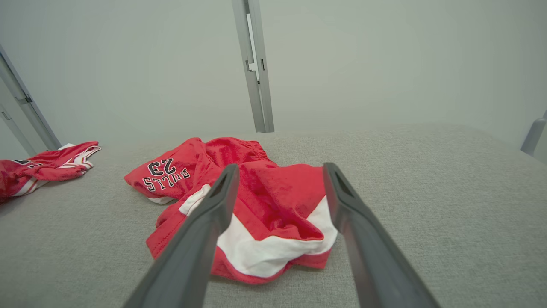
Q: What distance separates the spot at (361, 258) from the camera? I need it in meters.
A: ~0.064 meters
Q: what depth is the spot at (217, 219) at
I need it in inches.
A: ~3.2 inches
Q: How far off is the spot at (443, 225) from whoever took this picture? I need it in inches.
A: ~8.7 inches
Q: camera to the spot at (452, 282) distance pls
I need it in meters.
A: ~0.176 meters
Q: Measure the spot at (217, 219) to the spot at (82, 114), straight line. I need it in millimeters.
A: ~1154 millimeters
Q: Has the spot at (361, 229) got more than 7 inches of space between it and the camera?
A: no
